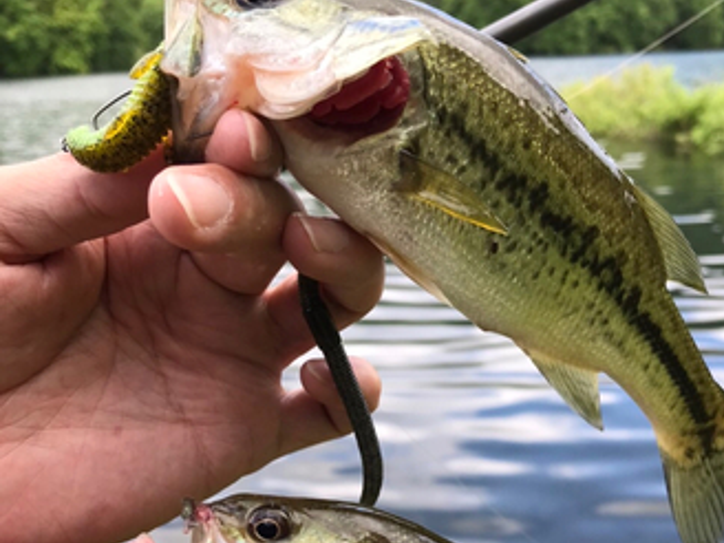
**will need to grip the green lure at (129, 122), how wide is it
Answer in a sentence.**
The span of the green lure at (129, 122) from edge to edge is 1.0cm.

